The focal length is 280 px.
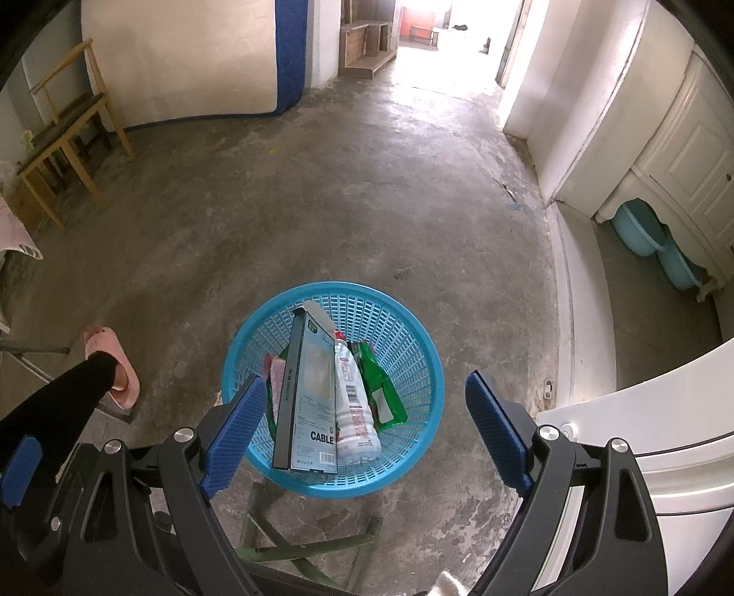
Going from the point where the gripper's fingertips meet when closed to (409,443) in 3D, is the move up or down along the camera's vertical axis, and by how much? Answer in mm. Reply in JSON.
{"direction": "down", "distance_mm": 126}

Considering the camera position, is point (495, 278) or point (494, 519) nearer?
point (494, 519)

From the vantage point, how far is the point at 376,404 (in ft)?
1.245

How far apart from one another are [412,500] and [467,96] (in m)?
2.000

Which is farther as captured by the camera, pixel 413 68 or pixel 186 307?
pixel 413 68

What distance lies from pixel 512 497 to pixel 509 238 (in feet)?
2.248

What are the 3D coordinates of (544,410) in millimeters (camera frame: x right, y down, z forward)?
(404, 239, 511)

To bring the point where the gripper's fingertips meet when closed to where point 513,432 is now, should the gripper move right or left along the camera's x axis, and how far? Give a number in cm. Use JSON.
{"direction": "right", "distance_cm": 4.7}

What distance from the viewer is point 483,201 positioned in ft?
2.668

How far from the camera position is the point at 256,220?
711 millimetres

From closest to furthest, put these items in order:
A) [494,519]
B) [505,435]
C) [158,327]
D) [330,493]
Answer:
[505,435] → [330,493] → [494,519] → [158,327]

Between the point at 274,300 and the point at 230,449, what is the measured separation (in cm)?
29.5

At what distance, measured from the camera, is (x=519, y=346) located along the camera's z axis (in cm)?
58.0

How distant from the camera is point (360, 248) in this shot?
0.681 m

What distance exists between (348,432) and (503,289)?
0.538 m

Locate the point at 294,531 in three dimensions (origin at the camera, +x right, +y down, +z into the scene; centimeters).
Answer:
(-12.7, 40.8, 37.3)

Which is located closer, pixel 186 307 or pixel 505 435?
pixel 505 435

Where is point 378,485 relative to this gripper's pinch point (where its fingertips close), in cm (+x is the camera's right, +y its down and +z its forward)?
(1.3, 15.4, 12.4)

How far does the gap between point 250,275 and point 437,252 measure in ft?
1.512

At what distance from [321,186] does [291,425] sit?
0.716 meters

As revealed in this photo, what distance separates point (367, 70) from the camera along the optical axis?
1.291 m

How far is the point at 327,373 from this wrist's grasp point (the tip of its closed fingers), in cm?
22.5

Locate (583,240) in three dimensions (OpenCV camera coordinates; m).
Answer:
(0.737, -0.215, 0.727)

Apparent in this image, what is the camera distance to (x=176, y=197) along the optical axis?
759mm

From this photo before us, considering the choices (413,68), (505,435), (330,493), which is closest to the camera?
(505,435)

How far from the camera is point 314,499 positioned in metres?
0.410

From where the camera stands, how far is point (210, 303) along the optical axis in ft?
1.908
